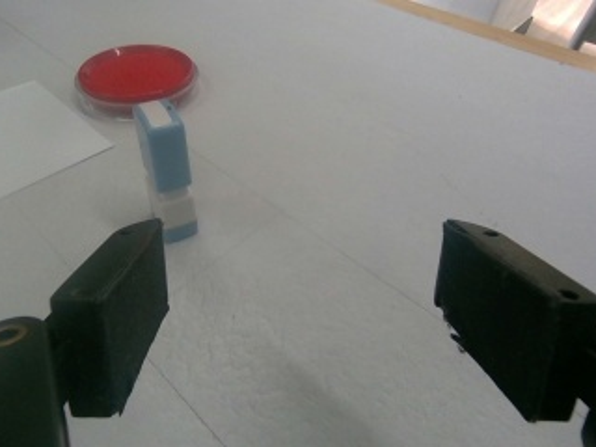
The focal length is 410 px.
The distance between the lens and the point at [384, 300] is 0.174 m.
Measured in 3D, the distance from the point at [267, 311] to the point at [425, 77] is 0.238 m.
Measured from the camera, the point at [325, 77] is 0.304 m away.
